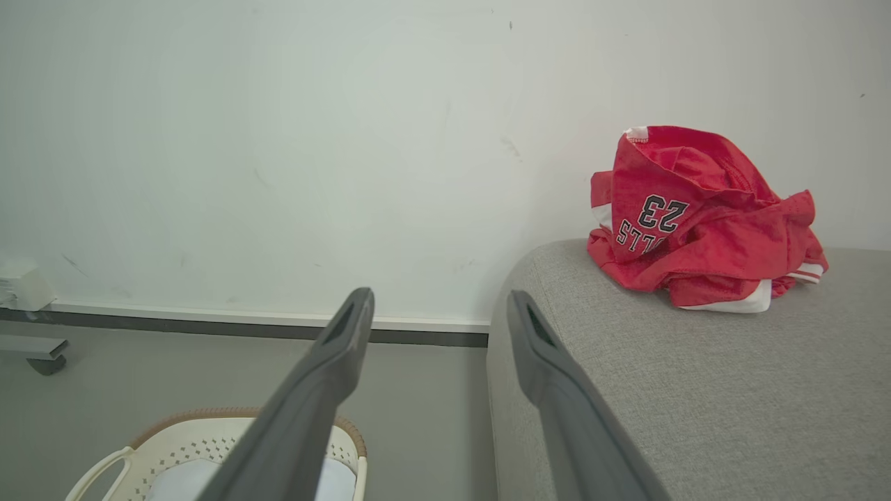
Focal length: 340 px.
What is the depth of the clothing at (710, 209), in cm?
29.7
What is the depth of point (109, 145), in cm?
56.0
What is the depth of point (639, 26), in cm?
44.6
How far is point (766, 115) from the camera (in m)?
0.494
